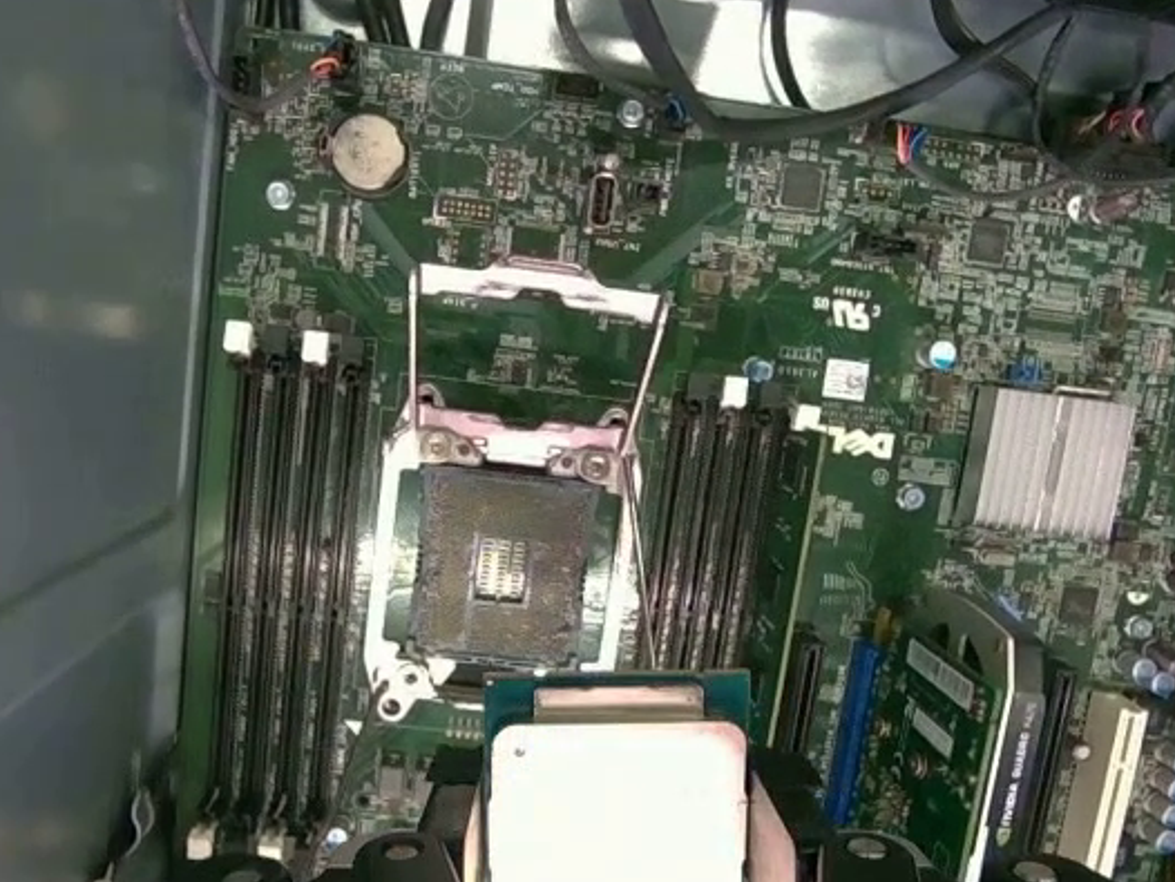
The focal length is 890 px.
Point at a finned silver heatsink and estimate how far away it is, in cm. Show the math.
Location: (1048, 454)
Endpoints: (968, 452), (1123, 474)
Size in the image = sqrt((1123 - 968)**2 + (474 - 452)**2) = 157 px
Actual size ~ 4.7 cm
Depth = focal length * actual size / size in the image = 890 * 4.7 / 157 = 26.6 cm
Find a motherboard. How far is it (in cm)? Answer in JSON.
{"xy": [597, 387], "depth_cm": 26.1}
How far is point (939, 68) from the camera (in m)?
0.266
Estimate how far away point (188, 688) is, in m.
0.266
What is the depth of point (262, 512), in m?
0.259
